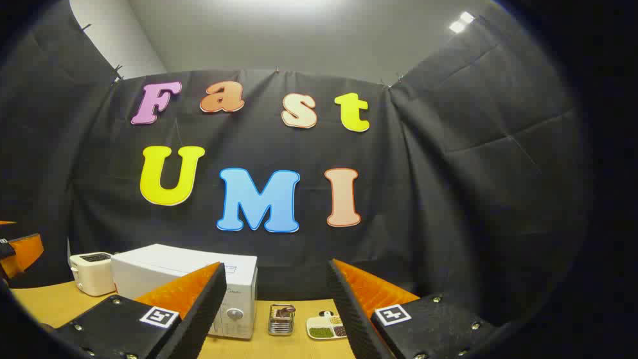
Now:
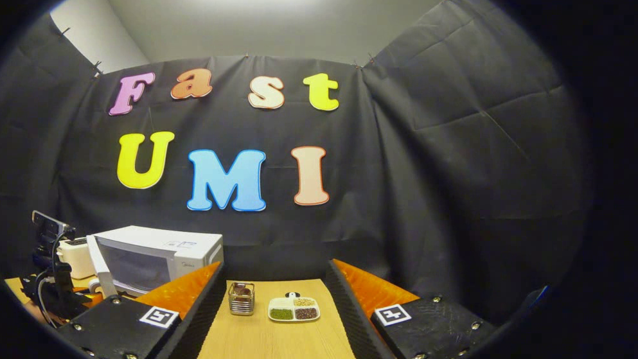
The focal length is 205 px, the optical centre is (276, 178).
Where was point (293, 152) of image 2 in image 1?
[327, 174]
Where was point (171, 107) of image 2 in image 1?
[200, 120]
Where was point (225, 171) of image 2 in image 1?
[259, 191]
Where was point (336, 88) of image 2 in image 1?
[366, 108]
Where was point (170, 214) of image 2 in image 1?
[199, 233]
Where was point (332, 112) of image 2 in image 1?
[363, 133]
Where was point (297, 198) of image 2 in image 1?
[330, 220]
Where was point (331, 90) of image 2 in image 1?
[361, 111]
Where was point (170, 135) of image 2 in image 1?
[200, 151]
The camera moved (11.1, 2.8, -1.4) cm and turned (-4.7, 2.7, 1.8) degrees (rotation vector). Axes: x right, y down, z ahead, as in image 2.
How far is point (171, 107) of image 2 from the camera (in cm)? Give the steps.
Same point in image 1: (200, 120)
Lens distortion: too large to triangulate
Depth ≈ 91.3 cm
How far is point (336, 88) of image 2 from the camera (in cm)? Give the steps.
Same point in image 1: (366, 108)
Lens distortion: too large to triangulate
Depth ≈ 103.8 cm
